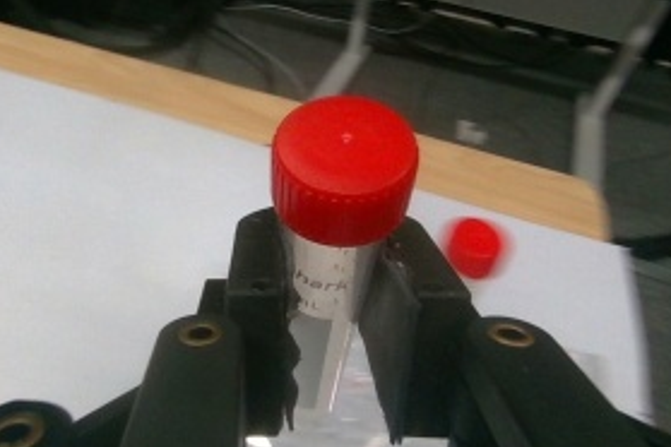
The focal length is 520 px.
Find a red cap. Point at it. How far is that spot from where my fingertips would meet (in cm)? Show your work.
Where the fingertips would meet: pixel (314, 255), depth: about 11.2 cm
Red cap: pixel (342, 152), depth: about 6.0 cm
Forward = object depth - fingertip depth = 6.0 - 11.2 = -5.2 cm
Right of the fingertips: about -0.1 cm
Down from the fingertips: about -1.5 cm
Distance = sqrt(forward^2 + right^2 + down^2) = sqrt((-5.2)^2 + (-0.1)^2 + (-1.5)^2) = 5.4 cm
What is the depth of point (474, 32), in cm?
191.7
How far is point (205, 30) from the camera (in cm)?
179.7
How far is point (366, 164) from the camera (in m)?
0.060
